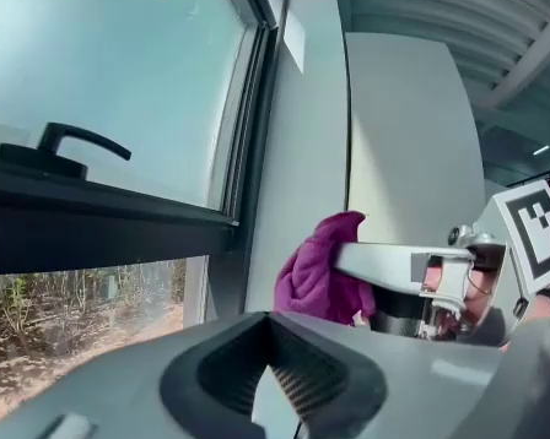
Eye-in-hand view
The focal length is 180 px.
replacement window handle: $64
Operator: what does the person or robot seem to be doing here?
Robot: it looks like a hand-held gripper is holding a purple cloth by a window, maybe to wipe something.
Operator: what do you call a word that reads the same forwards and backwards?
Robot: it's called a palindrome, like 'level'.
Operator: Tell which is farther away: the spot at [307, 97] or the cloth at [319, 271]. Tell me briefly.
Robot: Probably the spot at [307, 97].
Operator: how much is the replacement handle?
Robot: $64
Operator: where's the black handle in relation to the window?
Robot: the black handle is on the window's dark frame.
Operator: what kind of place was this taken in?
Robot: indoors, beside a window
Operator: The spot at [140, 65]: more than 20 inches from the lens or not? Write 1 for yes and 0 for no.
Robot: 0
